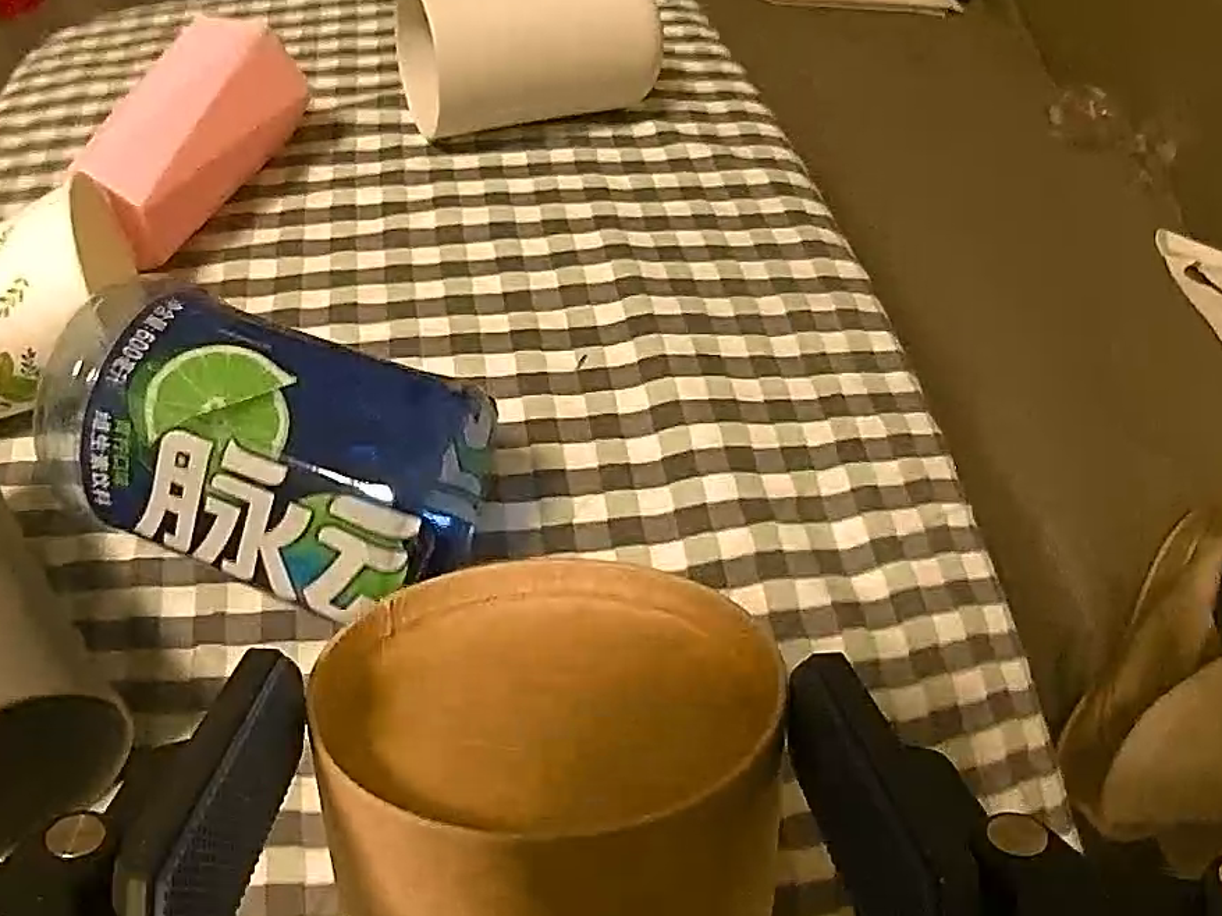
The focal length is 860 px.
Operator: For someone standing across from the camera and looking straight back at it, is the pink cup at [187, 141] to the left or right of the brown paper cup at [562, 858]?
Robot: Right
Operator: If both were the same real size, which would look smaller in the photo: the pink cup at [187, 141] or the brown paper cup at [562, 858]?
Robot: The pink cup
Operator: If you cropped rows off the bottom of the photo one at a time, which of the pink cup at [187, 141] or the brown paper cup at [562, 858] would disappear first?
Robot: The brown paper cup
Operator: Suppose the pink cup at [187, 141] leans over sideways onto the brown paper cup at [562, 858]. Which side of the pink cup at [187, 141] should be propped, left or right, camera's view?
Robot: Right
